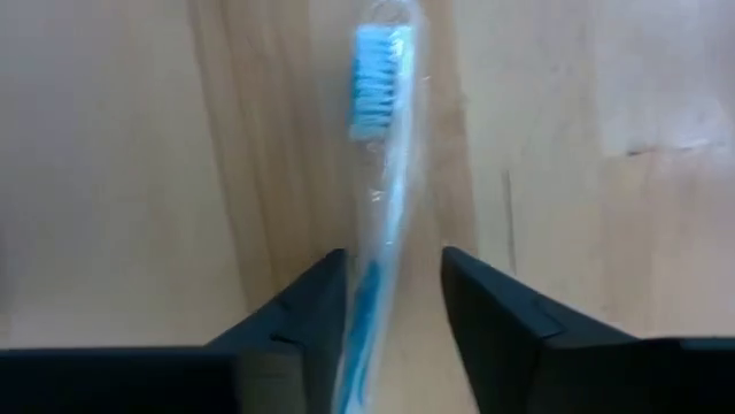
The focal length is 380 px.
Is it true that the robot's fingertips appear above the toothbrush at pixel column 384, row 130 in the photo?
no
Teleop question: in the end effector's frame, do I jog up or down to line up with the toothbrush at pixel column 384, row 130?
up
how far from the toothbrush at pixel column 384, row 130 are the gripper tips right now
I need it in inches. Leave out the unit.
1.6
